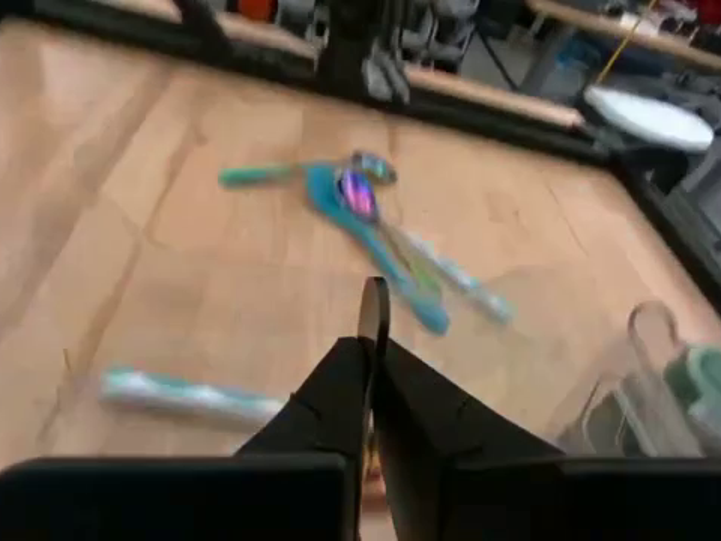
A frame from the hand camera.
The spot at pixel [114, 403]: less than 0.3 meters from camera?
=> Yes
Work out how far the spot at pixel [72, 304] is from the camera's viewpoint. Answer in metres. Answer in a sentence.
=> In camera coordinates, the spot at pixel [72, 304] has a depth of 0.265 meters.
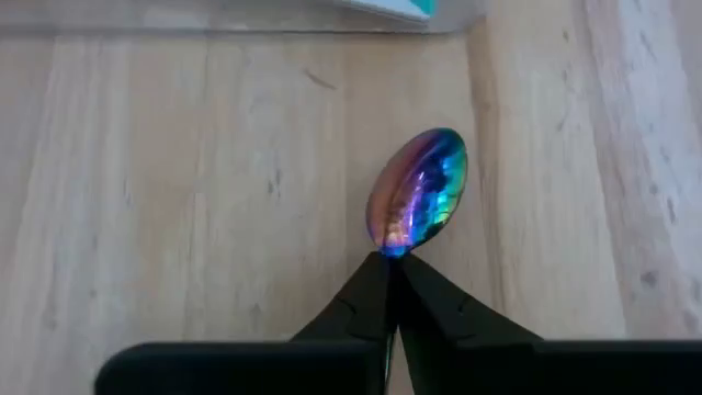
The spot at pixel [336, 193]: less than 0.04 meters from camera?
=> No
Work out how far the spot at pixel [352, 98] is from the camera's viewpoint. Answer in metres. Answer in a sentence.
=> In camera coordinates, the spot at pixel [352, 98] has a depth of 0.113 meters.
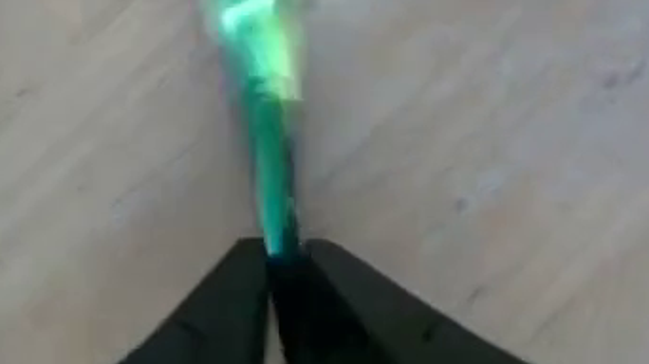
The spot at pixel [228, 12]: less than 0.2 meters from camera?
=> Yes
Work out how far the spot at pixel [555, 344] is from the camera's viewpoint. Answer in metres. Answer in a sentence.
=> In camera coordinates, the spot at pixel [555, 344] has a depth of 0.110 meters.
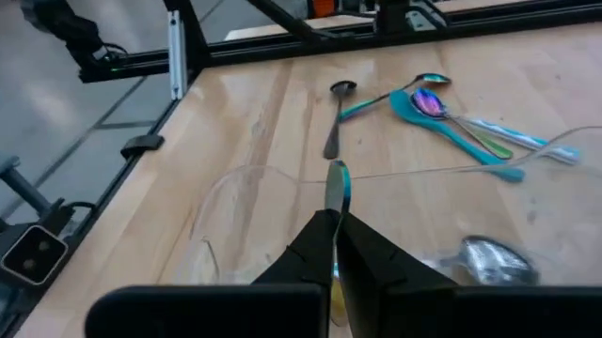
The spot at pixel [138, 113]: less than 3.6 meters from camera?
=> Yes
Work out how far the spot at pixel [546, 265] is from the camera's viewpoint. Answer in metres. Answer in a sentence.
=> In camera coordinates, the spot at pixel [546, 265] has a depth of 0.225 meters.
